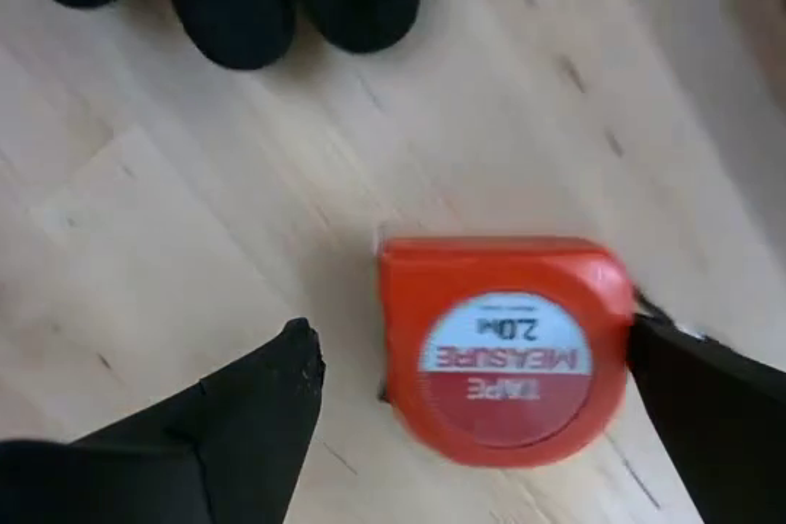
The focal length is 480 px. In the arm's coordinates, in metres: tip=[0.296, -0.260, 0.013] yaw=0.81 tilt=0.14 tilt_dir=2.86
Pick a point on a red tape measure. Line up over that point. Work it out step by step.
Red tape measure: at (505, 354)
Going straight down, the gripper lands at: (486, 340)
Gap right in the picture ≈ 0.004 m
Gap up in the picture ≈ -0.003 m
Picture right, in the arm's axes = (cos(yaw), sin(yaw)) = (cos(0.81), sin(0.81)) = (0.689, 0.724)
Picture up, in the arm's axes = (-sin(yaw), cos(yaw)) = (-0.724, 0.689)
Move = gap right · picture right + gap up · picture up = 0.004 · (0.689, 0.724) + (-0.003) · (-0.724, 0.689) = (0.005, 0.001) m
New position = tip + move = (0.296, -0.260) + (0.005, 0.001) = (0.301, -0.259) m
Length of the move = √(0.005² + 0.001²) = 0.005 m
Lined up to begin with (within 0.02 m)? 0.005 < 0.02, so yes
